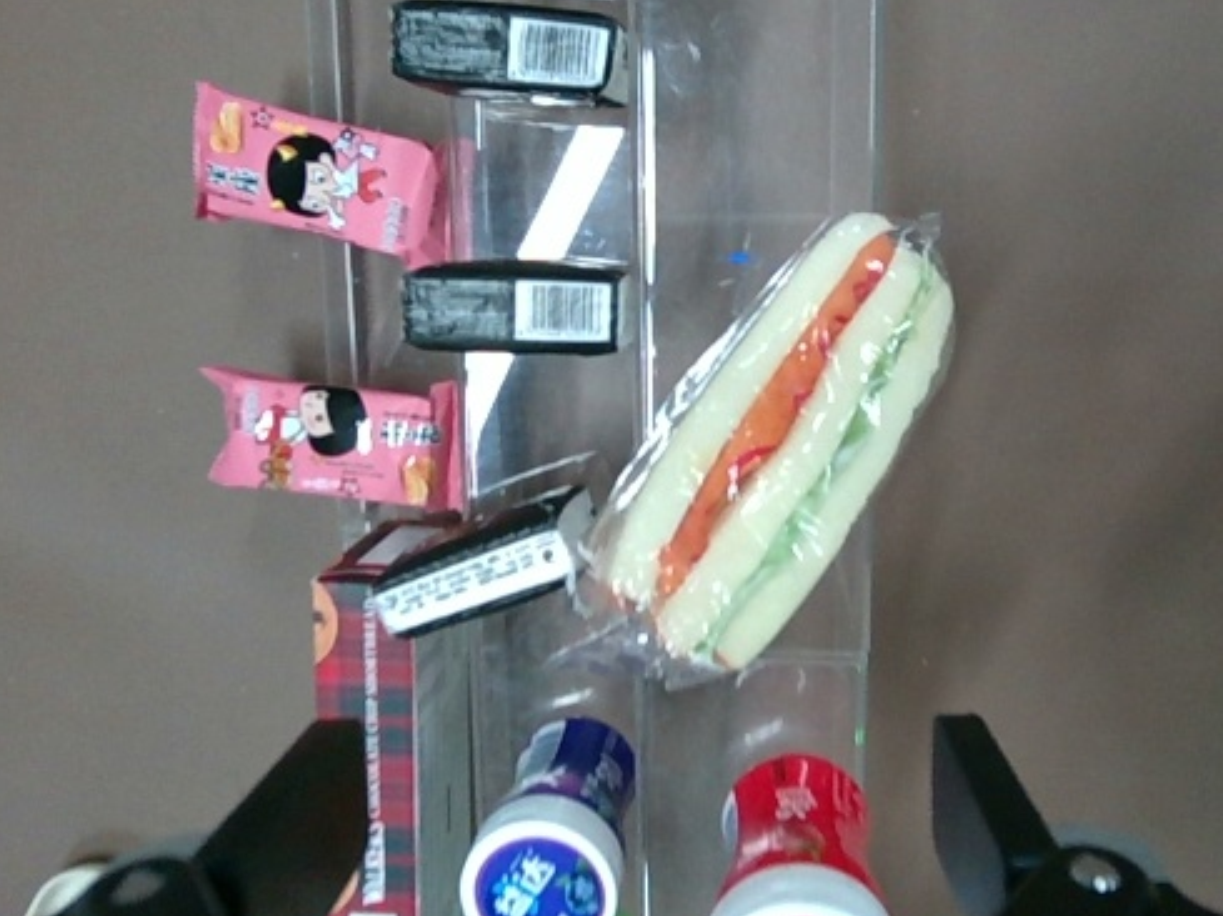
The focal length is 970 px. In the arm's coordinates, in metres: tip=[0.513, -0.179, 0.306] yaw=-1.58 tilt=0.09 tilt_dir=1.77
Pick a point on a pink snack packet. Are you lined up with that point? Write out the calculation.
Pink snack packet: pixel (333, 441)
Going straight down, the gripper lands at: (702, 588)
Gap right in the image ≈ -0.180 m
Gap up in the image ≈ -0.002 m
Image right, in the arm's axes = (cos(yaw), sin(yaw)) = (cos(-1.58), sin(-1.58)) = (-0.009, -1.000)
Image up, in the arm's axes = (-sin(yaw), cos(yaw)) = (1.000, -0.009)
Move = gap right × image right + gap up × image up = -0.180 × (-0.009, -1.000) + (-0.002) × (1.000, -0.009) = (0.000, 0.180) m
Target = tip + move = (0.513, -0.179) + (0.000, 0.180) = (0.513, 0.001) m
Distance to move = √(0.000² + 0.180²) = 0.180 m
Lined up (within 0.02 m)? 0.180 ≥ 0.02, so no
